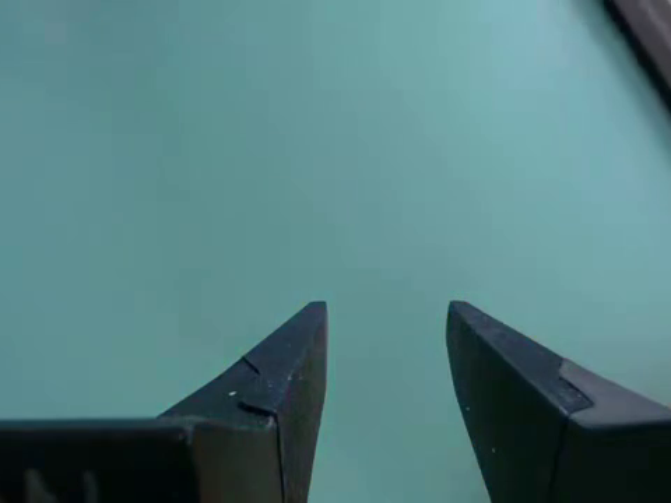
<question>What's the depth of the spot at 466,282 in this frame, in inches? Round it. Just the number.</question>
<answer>12</answer>
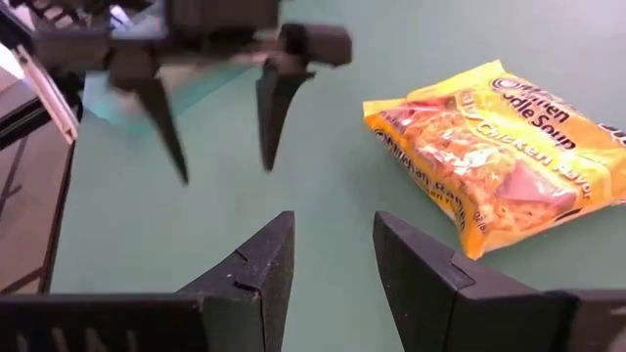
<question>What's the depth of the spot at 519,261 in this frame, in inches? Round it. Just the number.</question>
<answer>7</answer>
